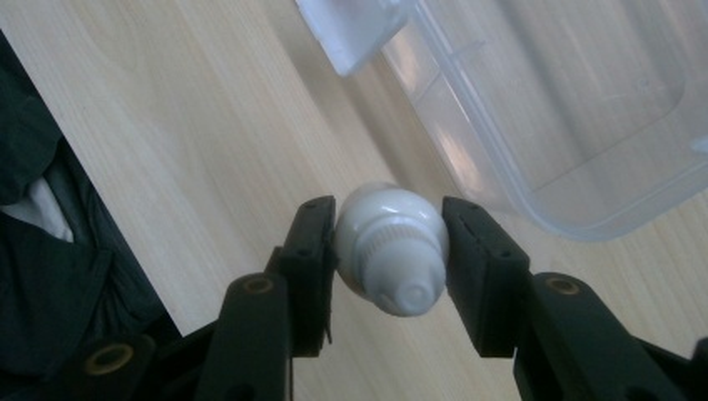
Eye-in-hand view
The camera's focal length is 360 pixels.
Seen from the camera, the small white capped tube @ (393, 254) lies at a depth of 7.6 cm.
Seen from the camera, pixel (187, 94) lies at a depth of 24.6 cm.
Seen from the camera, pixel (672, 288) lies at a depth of 25.6 cm.
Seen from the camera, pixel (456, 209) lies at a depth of 9.7 cm.
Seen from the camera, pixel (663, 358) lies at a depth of 6.1 cm.
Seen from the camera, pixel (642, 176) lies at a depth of 25.1 cm.
